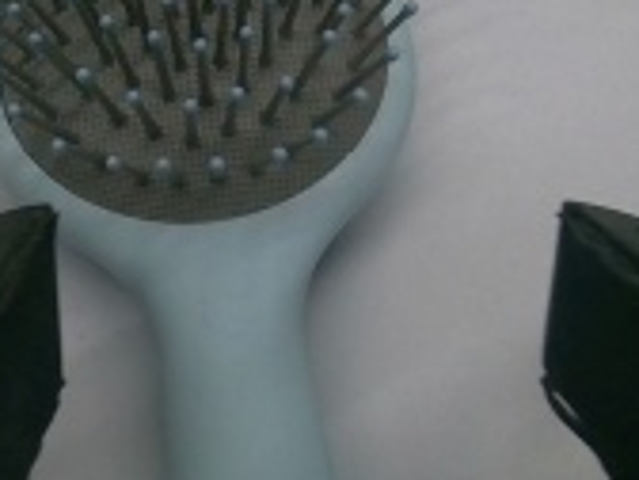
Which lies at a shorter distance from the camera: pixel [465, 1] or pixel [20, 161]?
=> pixel [20, 161]
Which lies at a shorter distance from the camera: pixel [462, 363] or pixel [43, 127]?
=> pixel [43, 127]
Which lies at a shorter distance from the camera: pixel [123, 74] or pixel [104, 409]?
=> pixel [123, 74]
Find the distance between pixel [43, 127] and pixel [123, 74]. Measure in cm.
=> 1.5
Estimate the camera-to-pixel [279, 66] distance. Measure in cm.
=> 11.0
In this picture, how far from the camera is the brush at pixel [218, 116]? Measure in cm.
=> 11.5
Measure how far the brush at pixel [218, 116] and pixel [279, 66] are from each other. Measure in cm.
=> 1.2
